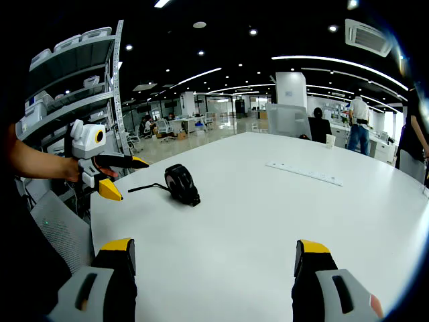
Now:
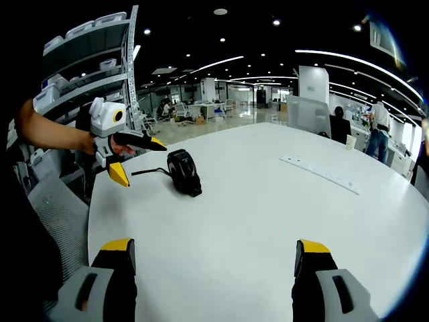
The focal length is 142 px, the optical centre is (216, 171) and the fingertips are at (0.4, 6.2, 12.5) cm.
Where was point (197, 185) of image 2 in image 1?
[195, 195]
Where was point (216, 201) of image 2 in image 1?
[214, 209]
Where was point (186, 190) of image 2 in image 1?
[186, 200]
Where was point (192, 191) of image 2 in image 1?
[192, 201]
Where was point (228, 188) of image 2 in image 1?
[223, 195]
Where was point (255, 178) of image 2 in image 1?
[246, 184]
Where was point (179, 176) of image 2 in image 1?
[178, 189]
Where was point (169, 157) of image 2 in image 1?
[166, 173]
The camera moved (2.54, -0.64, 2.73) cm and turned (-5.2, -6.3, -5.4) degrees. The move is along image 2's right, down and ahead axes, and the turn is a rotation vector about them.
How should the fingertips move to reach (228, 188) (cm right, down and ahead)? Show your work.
In image 1: (223, 195)
Lens distortion: small
With the camera's turn undone = (223, 195) rotated by (5.2, 6.3, 5.4) degrees = (237, 183)
Parallax in x = 237 − 228 = 9 px, too small to triangulate
Depth ≈ 31.6 cm
Right of the camera = (x − centre x) × depth ÷ focal length = (228 − 216) × 31.6 ÷ 142 = 2.7 cm
Down from the camera = (y − centre y) × depth ÷ focal length = (188 − 171) × 31.6 ÷ 142 = 3.8 cm
From the fingertips = (right, down, depth) − fingertips = (2.7, 3.8, 31.6) − (0.4, 6.2, 12.5) = (2.3, -2.4, 19.1) cm
If I closed now, would that point be between the fingertips? no
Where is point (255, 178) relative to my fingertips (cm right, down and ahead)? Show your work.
In image 1: (246, 184)
Lens distortion: small
With the camera's turn undone = (246, 184) rotated by (5.2, 6.3, 5.4) degrees = (262, 175)
Parallax in x = 262 − 255 = 7 px, too small to triangulate
Depth ≈ 34.2 cm
Right of the camera ≈ 9.6 cm
Down from the camera ≈ 1.8 cm
From the fingertips = (right, down, depth) − fingertips = (9.6, 1.8, 34.2) − (0.4, 6.2, 12.5) = (9.2, -4.4, 21.7) cm
If I closed now, would that point be between the fingertips? no
